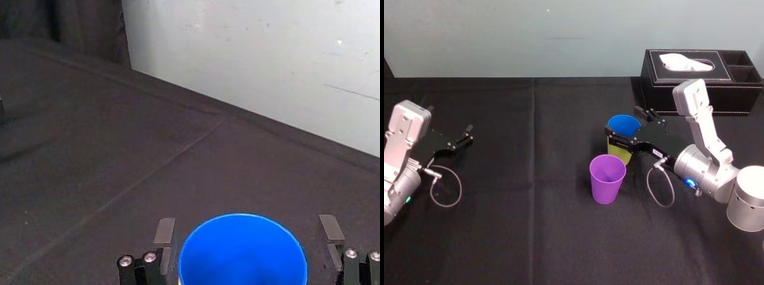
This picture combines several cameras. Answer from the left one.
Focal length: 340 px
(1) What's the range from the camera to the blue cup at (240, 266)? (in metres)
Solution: 0.196 metres
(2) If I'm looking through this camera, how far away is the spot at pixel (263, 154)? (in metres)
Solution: 0.394 metres
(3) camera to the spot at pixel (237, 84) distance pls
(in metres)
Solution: 0.819 metres
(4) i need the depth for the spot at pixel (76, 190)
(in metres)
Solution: 0.357 metres
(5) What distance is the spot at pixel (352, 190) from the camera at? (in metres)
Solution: 0.335 metres
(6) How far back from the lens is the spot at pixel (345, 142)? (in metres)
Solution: 0.680 metres
